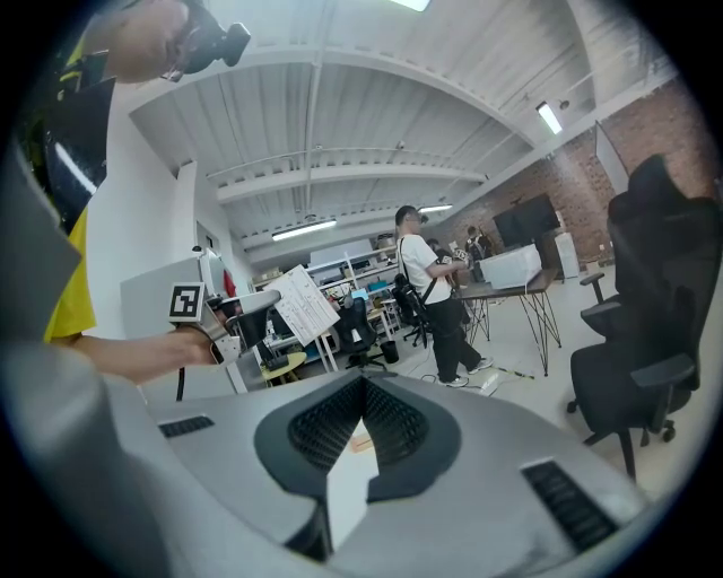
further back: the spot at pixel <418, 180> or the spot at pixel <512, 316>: the spot at pixel <418, 180>
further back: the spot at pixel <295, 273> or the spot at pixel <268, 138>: the spot at pixel <268, 138>
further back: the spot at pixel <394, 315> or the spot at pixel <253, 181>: the spot at pixel <394, 315>
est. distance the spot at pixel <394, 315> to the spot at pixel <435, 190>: 3.24 m
